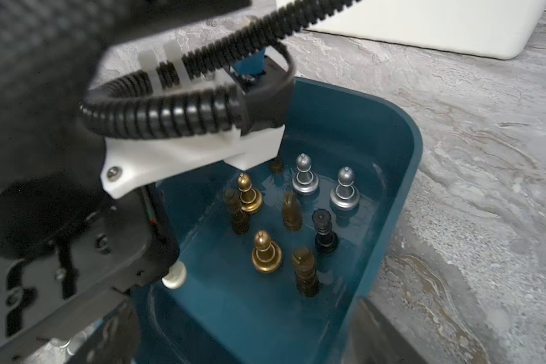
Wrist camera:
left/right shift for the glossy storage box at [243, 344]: Left 0.4 centimetres.
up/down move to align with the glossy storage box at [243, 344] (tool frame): Down 12.5 centimetres.
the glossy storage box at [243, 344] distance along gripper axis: 6.9 centimetres.
